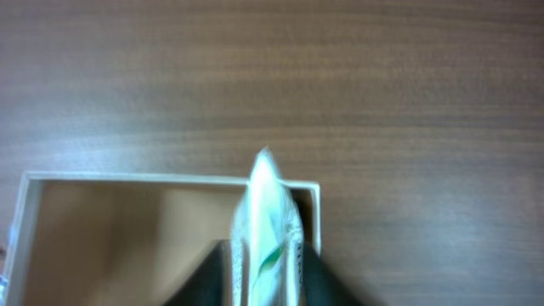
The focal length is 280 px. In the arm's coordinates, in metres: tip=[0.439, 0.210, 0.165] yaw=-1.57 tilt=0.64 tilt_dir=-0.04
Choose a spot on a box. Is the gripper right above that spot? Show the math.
Box: pixel (116, 233)
Going straight down, the gripper lands at: (264, 226)
Offset right in the image ≈ -0.143 m
Offset up in the image ≈ -0.009 m
Image right, in the arm's axes = (cos(yaw), sin(yaw)) = (cos(-1.57), sin(-1.57)) = (0.001, -1.000)
Image up, in the arm's axes = (-sin(yaw), cos(yaw)) = (1.000, 0.001)
Move = offset right × image right + offset up × image up = -0.143 × (0.001, -1.000) + (-0.009) × (1.000, 0.001) = (-0.009, 0.143) m
New position = tip + move = (0.439, 0.210) + (-0.009, 0.143) = (0.430, 0.353) m
Distance to move = √((-0.009)² + 0.143²) = 0.143 m
Lined up (within 0.02 m)? 0.143 ≥ 0.02, so no
